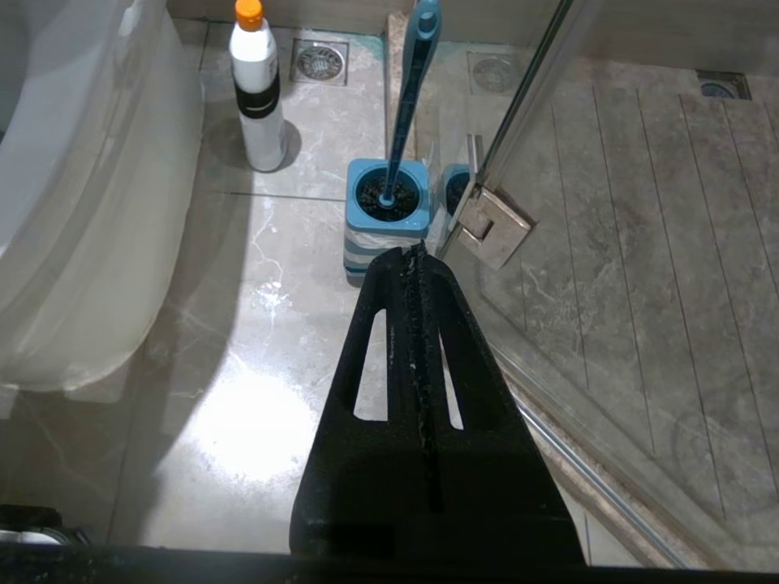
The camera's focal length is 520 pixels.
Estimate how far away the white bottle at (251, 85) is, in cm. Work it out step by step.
Actual size ≈ 5.7 cm
Opposite edges: (235, 88), (279, 81)
Apparent size = √((279 − 235)² + (88 − 81)²) = 45 px
Depth = focal length × actual size / apparent size = 520 × 5.7 / 45 = 65.9 cm
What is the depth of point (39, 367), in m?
0.562
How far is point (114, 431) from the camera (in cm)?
67.9
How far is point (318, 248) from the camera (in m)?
0.787
